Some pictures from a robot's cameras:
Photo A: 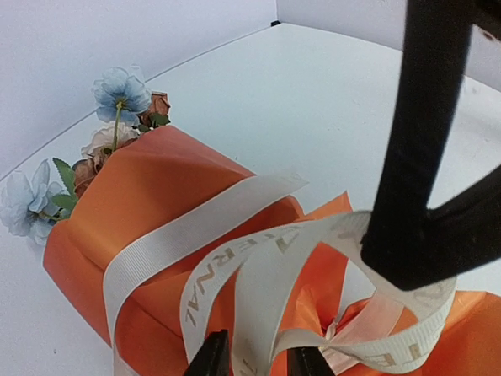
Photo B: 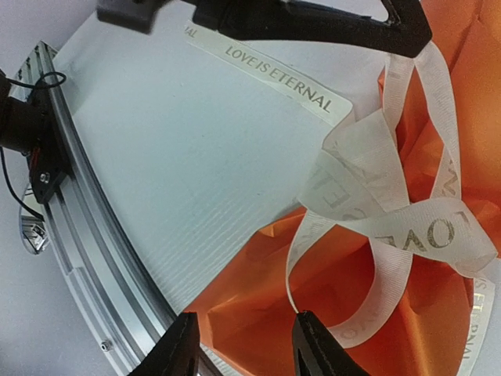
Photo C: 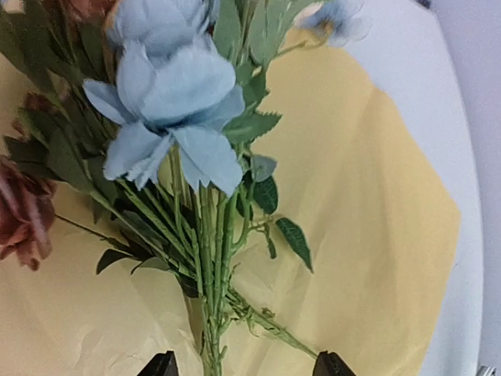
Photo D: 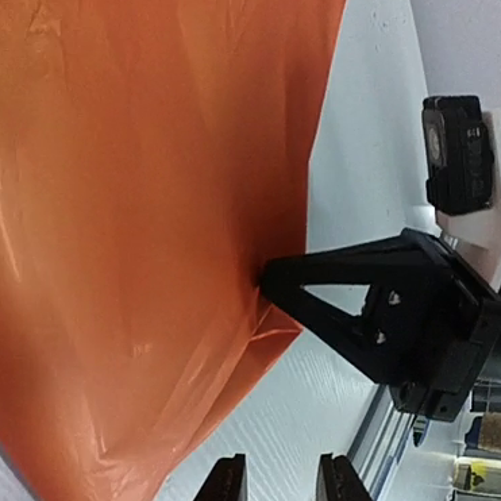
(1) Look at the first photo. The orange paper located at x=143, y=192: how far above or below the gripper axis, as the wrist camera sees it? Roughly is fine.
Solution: 1 in up
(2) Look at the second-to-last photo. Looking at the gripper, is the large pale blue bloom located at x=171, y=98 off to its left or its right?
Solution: Left
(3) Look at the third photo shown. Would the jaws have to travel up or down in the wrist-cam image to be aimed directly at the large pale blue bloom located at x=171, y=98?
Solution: Up
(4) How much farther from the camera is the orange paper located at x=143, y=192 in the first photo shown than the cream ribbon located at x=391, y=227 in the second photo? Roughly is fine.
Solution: 3 in
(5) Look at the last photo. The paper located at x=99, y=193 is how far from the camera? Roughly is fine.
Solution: Roughly 6 in
